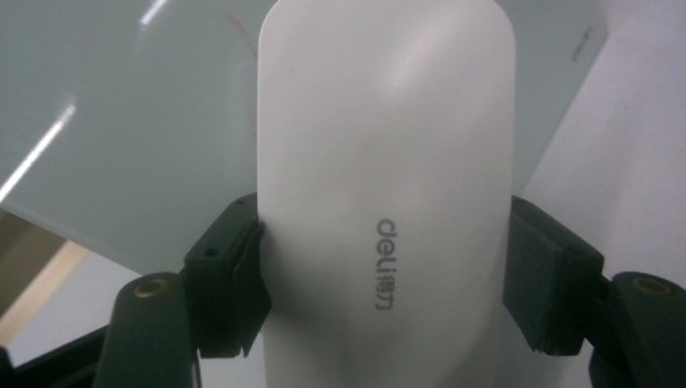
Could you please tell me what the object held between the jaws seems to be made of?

It seems to be made of smooth plastic.

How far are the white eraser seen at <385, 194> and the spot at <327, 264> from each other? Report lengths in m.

approx. 0.022m

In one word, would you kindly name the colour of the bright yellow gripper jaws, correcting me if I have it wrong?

Black.

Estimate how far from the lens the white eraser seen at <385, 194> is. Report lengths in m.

approx. 0.082m

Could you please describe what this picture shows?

A gripper's two dark jaws hold a white, rounded rectangular object marked "deli" above a glossy, pale grey-green board.

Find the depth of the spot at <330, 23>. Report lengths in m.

approx. 0.080m

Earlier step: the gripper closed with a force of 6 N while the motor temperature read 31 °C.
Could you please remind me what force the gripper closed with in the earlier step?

The gripper closed with a force of 6 N.

